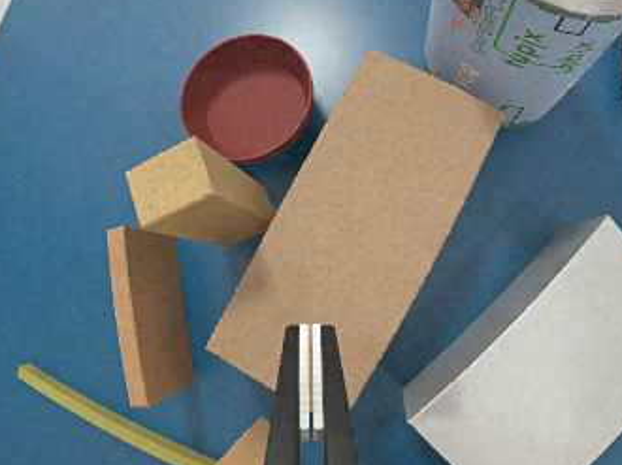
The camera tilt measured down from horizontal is 79 deg.
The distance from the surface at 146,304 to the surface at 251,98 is 11.3 cm.
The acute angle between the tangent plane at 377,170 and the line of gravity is 90 deg.
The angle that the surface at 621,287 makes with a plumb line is 90 deg.
